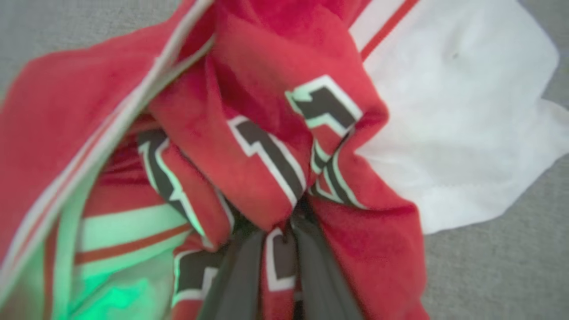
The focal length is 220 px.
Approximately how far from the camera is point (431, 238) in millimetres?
88

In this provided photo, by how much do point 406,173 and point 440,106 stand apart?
0.114 ft

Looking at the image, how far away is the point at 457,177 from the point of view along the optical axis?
9.3 centimetres

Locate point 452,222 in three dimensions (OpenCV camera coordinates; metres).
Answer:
(0.071, 0.028, 0.090)

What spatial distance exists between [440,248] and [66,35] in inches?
8.40

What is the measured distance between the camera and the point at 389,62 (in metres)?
0.099

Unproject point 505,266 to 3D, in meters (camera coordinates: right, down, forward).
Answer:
(0.095, 0.048, 0.087)

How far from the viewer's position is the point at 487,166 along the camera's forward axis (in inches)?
3.63

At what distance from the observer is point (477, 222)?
0.296 ft

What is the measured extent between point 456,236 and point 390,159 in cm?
4.2

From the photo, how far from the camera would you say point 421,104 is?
3.79 inches

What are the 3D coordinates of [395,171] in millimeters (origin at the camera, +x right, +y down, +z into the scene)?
(48, 7, 92)

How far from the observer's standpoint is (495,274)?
8.7 centimetres

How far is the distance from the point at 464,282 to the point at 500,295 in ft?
0.059

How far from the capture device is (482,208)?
0.299 feet

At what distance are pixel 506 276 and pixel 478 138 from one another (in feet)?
0.197

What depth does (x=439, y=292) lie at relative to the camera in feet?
0.279
